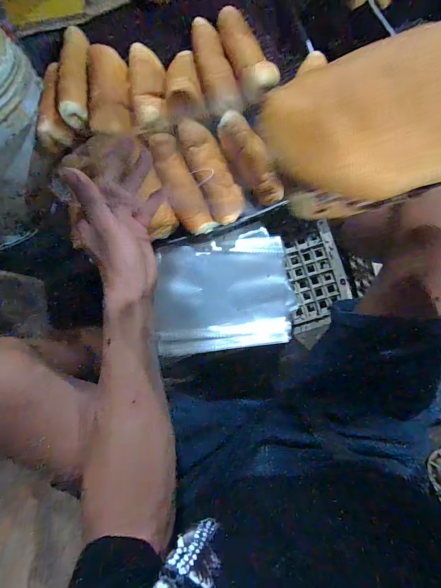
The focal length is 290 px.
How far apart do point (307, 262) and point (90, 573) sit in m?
0.471

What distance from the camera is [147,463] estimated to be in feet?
0.885

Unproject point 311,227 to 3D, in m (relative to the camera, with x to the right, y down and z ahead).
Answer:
(0.162, -0.118, 0.521)

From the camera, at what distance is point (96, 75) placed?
0.432 m

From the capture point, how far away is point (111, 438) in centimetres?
26.9

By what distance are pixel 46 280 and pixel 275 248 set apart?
39.9 centimetres

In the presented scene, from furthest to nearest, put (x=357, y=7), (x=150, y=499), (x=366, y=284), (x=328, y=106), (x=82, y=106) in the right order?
1. (x=357, y=7)
2. (x=366, y=284)
3. (x=82, y=106)
4. (x=150, y=499)
5. (x=328, y=106)

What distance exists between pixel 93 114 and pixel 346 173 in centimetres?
39.8

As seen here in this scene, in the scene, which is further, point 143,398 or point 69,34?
point 69,34

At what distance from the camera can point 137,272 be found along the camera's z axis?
28.5 cm

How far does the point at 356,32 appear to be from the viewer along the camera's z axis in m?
0.590

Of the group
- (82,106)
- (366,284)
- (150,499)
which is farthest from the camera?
(366,284)

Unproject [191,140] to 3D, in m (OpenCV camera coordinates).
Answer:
(-0.040, -0.216, 0.415)

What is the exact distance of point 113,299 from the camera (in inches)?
10.73

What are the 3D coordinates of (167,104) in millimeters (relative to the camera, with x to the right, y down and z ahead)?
(-73, -264, 411)

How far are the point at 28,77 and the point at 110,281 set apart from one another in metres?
0.389

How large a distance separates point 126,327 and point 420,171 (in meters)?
0.253

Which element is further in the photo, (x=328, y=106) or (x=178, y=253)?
(x=178, y=253)

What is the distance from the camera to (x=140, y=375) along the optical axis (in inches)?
11.30

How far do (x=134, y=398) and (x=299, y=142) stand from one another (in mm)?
251

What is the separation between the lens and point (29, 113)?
17.23 inches

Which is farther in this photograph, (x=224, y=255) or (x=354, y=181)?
(x=224, y=255)

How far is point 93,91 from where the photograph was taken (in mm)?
425
